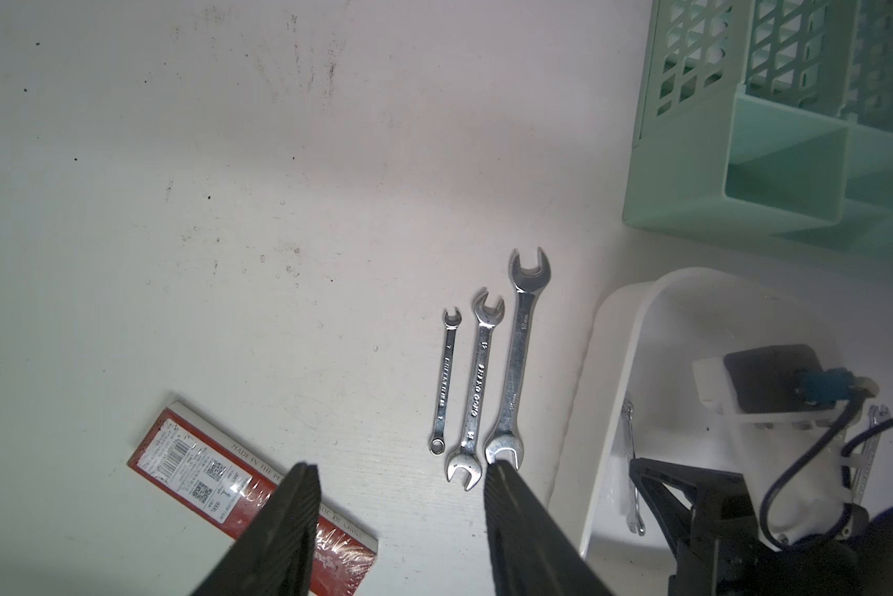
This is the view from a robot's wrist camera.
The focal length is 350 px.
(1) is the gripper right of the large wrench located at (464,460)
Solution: no
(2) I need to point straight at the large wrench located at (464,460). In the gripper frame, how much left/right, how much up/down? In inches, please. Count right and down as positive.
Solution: [1.9, 6.6]
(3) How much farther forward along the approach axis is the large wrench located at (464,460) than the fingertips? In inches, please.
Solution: 5.2
